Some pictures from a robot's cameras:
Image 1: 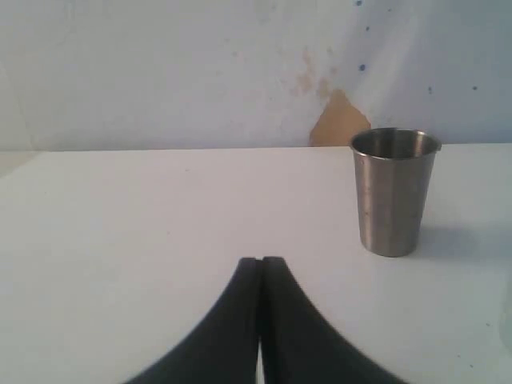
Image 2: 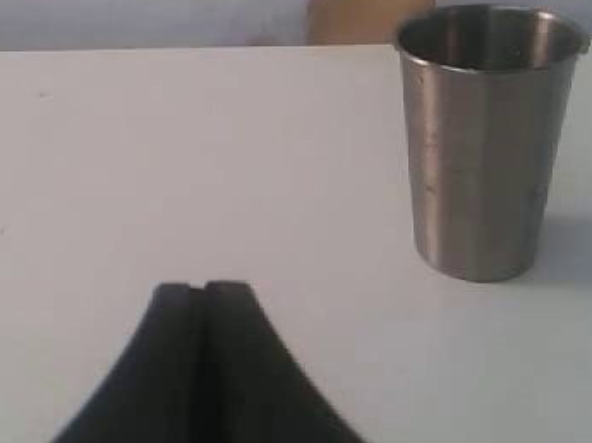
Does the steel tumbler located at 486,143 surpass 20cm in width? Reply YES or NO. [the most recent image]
NO
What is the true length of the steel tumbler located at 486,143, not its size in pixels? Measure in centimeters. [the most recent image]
13.8cm
